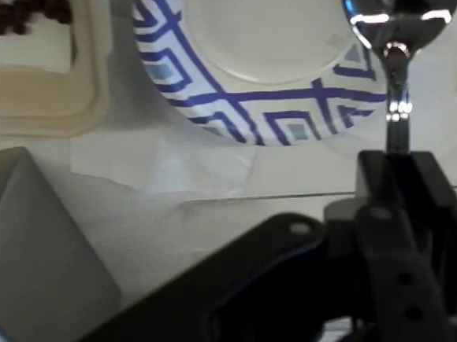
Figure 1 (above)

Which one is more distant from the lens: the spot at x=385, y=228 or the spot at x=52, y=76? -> the spot at x=52, y=76
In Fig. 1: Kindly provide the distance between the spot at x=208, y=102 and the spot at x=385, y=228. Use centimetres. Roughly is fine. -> 23 centimetres
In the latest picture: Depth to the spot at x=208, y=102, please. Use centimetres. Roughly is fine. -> 34 centimetres
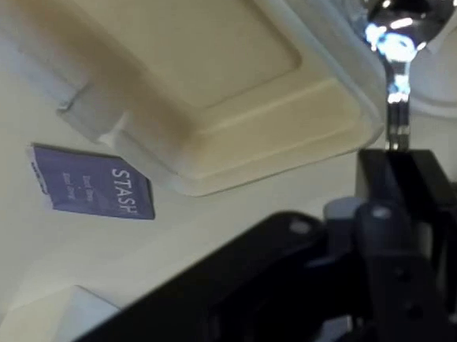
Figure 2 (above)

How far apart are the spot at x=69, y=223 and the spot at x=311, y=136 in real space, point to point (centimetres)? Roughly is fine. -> 23 centimetres
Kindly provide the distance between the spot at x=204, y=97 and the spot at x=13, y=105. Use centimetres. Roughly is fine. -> 12 centimetres
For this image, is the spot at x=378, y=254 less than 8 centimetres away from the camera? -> no
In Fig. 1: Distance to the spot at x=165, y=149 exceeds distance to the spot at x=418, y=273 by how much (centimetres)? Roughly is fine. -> 30 centimetres
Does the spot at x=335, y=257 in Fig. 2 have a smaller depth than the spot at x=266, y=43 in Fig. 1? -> yes
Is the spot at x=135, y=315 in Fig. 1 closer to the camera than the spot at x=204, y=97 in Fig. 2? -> yes
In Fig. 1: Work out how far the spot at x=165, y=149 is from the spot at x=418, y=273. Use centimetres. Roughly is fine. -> 31 centimetres
